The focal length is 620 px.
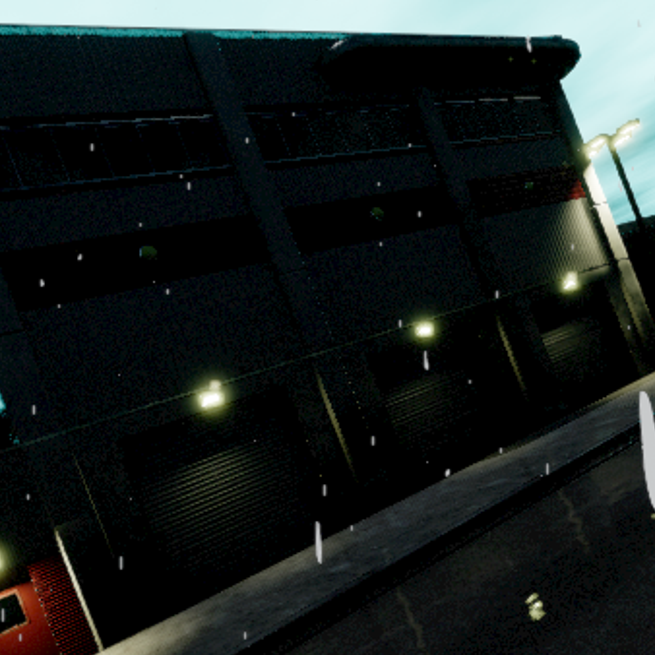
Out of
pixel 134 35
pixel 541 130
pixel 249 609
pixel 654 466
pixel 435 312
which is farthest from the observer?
pixel 541 130

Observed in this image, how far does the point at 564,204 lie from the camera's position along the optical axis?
26.9m

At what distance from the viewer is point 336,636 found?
8965 mm

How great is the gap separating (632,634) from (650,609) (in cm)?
56

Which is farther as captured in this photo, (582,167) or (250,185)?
(582,167)

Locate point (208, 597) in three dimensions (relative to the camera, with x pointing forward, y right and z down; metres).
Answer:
(14.11, -2.92, 6.58)

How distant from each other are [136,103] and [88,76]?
4.32ft

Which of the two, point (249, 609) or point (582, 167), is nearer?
point (249, 609)

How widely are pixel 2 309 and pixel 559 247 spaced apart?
20434mm

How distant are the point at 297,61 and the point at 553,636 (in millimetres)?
19553

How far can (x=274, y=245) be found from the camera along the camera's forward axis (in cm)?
1860

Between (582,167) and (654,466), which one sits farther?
(582,167)

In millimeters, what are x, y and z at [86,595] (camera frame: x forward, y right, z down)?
(12825, -5387, 5959)

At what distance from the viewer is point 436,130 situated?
23.9 m

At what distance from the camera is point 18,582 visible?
1256 cm

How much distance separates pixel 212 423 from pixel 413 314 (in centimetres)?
794

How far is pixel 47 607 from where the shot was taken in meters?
12.6

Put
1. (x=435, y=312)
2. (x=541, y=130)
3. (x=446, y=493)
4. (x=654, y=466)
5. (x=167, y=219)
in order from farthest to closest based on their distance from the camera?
(x=541, y=130)
(x=435, y=312)
(x=167, y=219)
(x=446, y=493)
(x=654, y=466)

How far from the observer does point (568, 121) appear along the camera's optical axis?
28.5 m

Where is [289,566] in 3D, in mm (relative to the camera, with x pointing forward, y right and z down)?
(14212, -931, 5803)

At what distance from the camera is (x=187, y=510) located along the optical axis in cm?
1515

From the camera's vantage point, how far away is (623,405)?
2006 centimetres

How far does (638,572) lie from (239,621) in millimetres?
7031
